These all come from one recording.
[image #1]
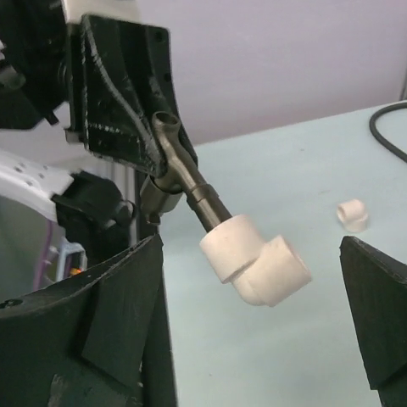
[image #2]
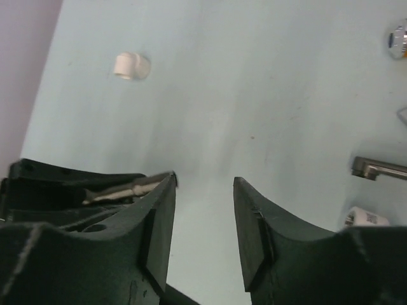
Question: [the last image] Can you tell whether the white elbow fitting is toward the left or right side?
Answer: left

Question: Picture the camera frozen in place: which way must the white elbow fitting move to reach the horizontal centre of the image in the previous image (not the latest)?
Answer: left

